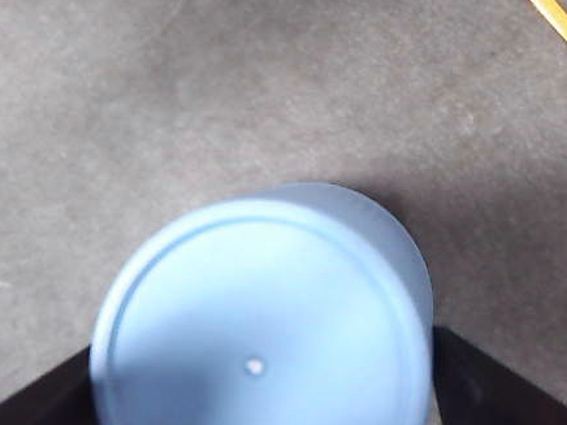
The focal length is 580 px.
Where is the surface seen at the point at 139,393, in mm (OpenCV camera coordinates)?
(-24, 30, 98)

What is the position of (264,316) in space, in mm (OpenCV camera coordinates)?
(-3, 17, 97)

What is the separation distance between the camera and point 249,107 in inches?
8.10

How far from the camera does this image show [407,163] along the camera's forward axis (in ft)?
0.651

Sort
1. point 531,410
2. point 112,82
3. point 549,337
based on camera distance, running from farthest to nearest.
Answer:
point 112,82
point 549,337
point 531,410

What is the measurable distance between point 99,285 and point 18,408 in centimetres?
12.3

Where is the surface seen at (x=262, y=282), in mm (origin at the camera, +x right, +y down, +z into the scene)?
(-4, 12, 97)

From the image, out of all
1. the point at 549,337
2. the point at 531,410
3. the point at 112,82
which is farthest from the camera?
the point at 112,82

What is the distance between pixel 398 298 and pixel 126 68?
0.510 feet

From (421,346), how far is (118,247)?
5.59 inches

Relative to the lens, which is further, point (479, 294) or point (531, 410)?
point (479, 294)

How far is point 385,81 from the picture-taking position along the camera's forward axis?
20.0 cm

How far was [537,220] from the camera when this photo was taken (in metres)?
0.192

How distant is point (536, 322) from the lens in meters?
0.191

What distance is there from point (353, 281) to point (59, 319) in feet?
0.496

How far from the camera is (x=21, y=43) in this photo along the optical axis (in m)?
0.218

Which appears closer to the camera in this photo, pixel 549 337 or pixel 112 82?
pixel 549 337

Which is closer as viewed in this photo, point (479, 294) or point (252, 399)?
point (252, 399)

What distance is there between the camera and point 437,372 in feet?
0.388

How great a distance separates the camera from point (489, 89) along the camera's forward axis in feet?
0.644

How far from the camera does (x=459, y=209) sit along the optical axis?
19.6 cm
